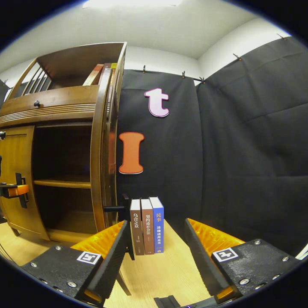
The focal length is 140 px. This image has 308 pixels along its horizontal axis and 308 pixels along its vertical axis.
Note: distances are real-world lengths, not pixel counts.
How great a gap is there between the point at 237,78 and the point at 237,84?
6.4cm

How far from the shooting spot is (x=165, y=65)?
174.8 cm

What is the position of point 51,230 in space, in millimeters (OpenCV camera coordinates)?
(-475, 399, 402)

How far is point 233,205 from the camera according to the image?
0.706 m

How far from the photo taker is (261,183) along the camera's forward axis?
21.93 inches

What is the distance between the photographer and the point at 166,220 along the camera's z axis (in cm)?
91.3

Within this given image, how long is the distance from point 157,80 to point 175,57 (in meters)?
1.518

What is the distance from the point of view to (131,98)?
38.06 inches

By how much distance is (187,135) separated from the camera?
1.011 metres

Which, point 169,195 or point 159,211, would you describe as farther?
point 169,195

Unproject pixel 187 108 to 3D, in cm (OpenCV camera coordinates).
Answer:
(27.7, -42.2, 104.9)

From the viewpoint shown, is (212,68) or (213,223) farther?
(212,68)

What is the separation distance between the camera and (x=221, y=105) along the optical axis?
908 millimetres

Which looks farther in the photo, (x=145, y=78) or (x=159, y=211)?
(x=145, y=78)

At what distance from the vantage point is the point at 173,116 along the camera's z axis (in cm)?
101.3

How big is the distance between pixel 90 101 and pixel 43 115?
0.192 meters

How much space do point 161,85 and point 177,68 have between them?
121.2 centimetres
